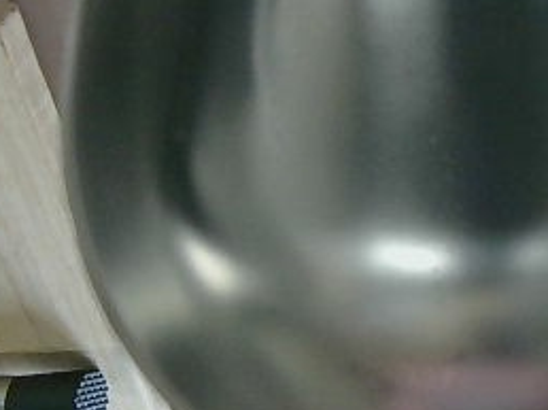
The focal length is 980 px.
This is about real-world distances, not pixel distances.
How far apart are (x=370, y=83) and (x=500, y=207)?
0.019 meters

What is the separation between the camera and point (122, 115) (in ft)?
0.387

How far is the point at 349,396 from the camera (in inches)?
3.69

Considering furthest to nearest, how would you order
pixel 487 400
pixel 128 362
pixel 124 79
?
pixel 128 362
pixel 124 79
pixel 487 400

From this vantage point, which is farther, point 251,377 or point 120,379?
point 120,379

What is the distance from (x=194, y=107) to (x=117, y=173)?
13 millimetres

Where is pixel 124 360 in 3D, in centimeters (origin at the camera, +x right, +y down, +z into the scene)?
(-6.5, 6.8, 43.3)

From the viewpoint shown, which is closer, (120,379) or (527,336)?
(527,336)

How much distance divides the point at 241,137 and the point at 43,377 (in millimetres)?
350

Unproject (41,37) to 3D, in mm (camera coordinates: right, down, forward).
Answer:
(-78, -57, 349)

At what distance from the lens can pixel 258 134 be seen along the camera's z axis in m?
0.104

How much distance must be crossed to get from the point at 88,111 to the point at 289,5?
3.0cm

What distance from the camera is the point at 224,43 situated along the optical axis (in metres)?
0.112

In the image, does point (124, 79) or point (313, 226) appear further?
point (124, 79)

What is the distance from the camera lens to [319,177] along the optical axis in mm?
99

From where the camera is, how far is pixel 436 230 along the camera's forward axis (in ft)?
0.311

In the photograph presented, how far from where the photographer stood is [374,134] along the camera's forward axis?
0.099 meters

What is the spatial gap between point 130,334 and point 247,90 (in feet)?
0.107

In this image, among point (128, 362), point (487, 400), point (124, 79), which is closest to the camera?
point (487, 400)

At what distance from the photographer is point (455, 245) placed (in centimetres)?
9.4

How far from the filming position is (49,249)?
0.395 meters

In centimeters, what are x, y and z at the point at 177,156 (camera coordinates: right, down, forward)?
(-1.0, -0.5, 10.9)
